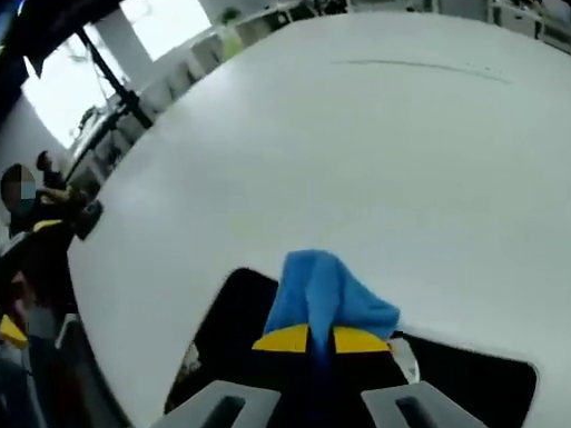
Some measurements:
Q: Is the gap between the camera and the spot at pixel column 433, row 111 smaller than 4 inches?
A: No.
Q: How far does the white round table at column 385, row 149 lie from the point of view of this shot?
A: Looks like 19.5 centimeters.
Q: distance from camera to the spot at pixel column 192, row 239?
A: Around 21.8 centimeters.
